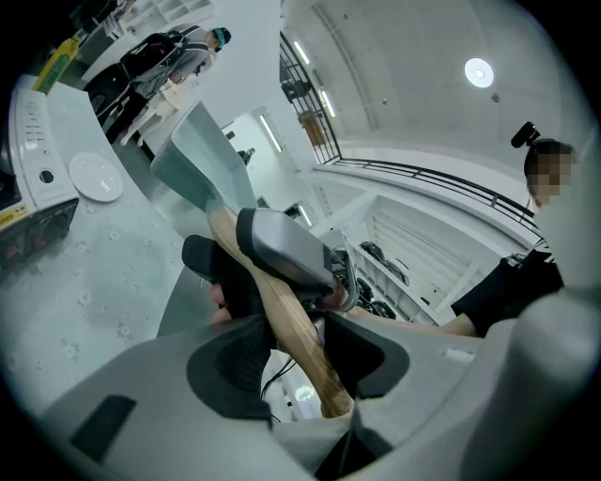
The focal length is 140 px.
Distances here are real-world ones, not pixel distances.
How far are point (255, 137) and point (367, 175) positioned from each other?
3664 mm

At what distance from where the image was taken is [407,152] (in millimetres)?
3219

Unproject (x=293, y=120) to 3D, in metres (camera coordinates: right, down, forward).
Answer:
(-0.162, -3.219, 3.101)

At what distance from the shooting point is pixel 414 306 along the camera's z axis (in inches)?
38.88

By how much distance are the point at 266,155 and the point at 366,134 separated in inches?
156.07

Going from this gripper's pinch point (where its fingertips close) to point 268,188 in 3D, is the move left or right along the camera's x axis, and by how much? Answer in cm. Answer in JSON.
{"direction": "left", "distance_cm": 114.3}

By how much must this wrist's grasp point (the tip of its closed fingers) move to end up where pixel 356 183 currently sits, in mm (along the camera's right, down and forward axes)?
(987, -1073, 2182)

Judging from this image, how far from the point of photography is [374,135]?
164.56 inches

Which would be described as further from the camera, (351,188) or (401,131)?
(401,131)

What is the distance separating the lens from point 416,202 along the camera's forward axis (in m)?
1.381

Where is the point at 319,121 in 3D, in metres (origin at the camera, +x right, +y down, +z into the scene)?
(0.555, -3.311, 3.208)

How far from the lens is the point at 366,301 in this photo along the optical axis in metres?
1.266

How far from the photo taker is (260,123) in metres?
3.530

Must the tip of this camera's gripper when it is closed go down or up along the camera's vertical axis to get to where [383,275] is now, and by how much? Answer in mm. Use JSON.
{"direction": "down", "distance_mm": 291}

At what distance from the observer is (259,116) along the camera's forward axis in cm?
340.4

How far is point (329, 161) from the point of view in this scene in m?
4.052

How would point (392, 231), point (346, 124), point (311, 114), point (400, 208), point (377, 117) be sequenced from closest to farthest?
1. point (400, 208)
2. point (392, 231)
3. point (311, 114)
4. point (377, 117)
5. point (346, 124)

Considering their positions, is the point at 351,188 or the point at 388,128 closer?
the point at 351,188

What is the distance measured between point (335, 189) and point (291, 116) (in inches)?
93.11

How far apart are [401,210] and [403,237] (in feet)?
2.117

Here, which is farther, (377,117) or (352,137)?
(352,137)

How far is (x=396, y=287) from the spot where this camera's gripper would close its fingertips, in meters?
1.425

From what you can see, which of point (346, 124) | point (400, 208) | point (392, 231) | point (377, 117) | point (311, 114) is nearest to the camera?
point (400, 208)

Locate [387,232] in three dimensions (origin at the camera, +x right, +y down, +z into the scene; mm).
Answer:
(1634, -172, 2399)

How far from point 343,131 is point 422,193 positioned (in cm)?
597.0

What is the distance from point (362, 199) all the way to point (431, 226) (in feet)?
3.138

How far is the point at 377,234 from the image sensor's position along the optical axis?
2.721 m
